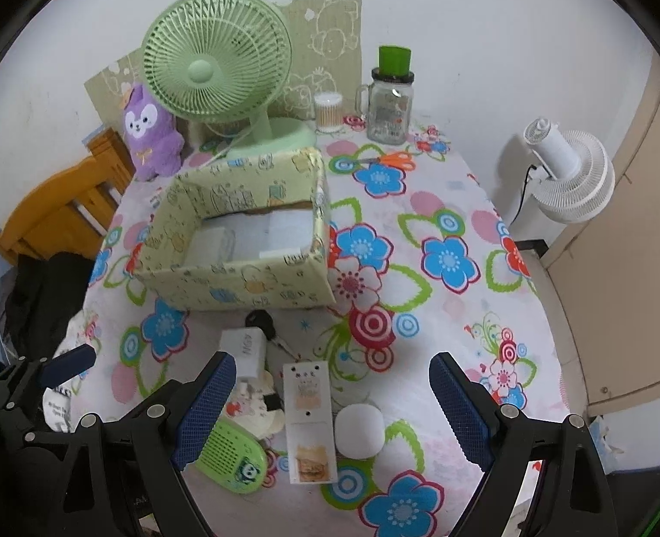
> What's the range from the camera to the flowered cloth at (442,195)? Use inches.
14.8 inches
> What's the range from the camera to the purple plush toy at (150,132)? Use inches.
14.9 inches
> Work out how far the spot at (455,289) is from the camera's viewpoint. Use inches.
11.6 inches
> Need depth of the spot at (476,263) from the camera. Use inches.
12.3 inches
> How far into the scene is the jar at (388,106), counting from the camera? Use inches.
15.0 inches
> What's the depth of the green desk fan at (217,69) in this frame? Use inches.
9.2 inches
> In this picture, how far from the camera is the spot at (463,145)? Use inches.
24.2 inches
